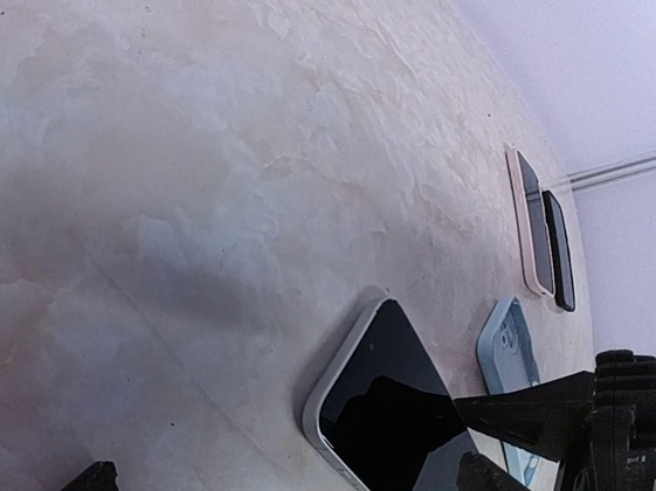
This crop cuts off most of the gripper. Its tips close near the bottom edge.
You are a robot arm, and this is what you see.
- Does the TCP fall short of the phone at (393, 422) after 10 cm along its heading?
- nope
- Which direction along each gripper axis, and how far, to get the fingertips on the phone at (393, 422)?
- right by 0.046 m, down by 0.039 m and forward by 0.058 m
